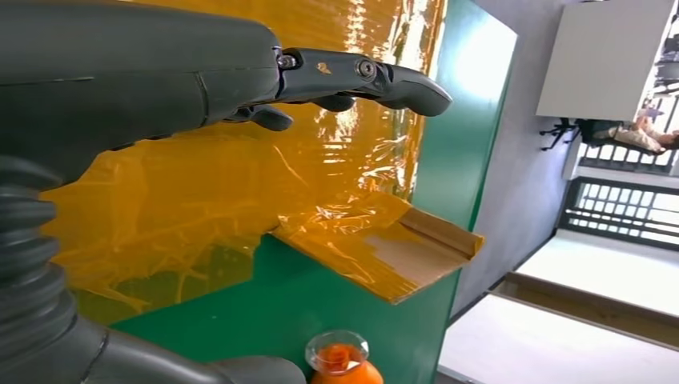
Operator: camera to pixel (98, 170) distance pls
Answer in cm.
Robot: 18.6 cm
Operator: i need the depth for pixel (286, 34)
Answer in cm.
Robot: 26.3 cm
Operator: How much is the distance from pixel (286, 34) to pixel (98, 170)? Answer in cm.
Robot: 16.1 cm
